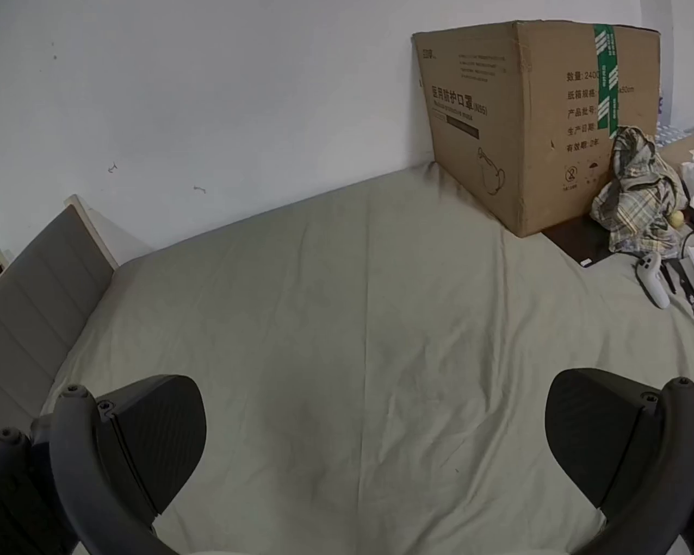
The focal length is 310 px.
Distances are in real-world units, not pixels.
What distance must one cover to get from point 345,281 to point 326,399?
0.970 ft

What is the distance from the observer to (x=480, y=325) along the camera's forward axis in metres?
0.533

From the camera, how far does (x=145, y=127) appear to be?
2.952 ft

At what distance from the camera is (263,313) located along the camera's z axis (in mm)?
722

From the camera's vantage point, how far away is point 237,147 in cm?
101.1

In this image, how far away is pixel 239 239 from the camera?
3.414 feet

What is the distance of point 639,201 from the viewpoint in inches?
17.97

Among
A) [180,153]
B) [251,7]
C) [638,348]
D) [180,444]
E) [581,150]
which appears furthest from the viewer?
[180,153]

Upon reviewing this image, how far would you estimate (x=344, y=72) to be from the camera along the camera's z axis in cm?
89.6

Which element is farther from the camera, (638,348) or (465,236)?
(465,236)

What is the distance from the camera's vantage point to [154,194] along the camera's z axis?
1068 mm

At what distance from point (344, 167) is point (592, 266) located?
900 mm

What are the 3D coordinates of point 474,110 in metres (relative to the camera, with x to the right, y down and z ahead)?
(0.326, -0.422, 0.664)

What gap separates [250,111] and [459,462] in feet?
3.677

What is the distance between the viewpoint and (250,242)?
3.292ft

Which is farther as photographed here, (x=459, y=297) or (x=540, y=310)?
(x=459, y=297)

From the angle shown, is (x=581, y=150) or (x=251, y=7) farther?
(x=251, y=7)

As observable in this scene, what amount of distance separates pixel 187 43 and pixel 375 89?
69.4cm

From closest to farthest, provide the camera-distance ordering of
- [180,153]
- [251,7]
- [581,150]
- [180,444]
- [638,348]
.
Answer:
[180,444]
[638,348]
[581,150]
[251,7]
[180,153]

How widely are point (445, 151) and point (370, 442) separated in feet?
3.074

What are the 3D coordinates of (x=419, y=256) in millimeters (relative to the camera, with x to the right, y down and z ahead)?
(173, -47, 723)

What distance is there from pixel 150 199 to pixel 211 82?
53.0 centimetres

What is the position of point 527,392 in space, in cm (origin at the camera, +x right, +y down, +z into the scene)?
(27.4, 19.3, 41.6)
